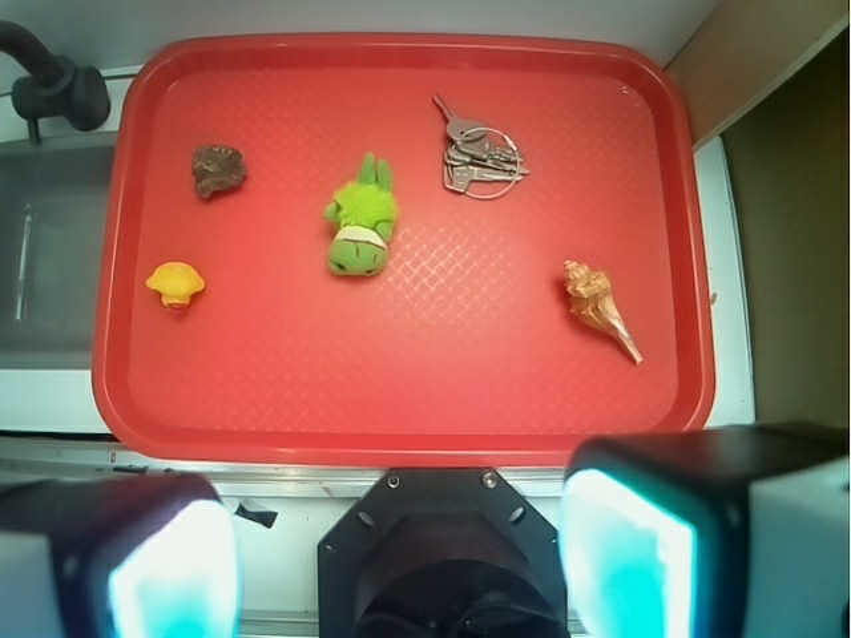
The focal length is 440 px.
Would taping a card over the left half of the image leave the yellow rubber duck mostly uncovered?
no
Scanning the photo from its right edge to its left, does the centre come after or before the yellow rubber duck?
before
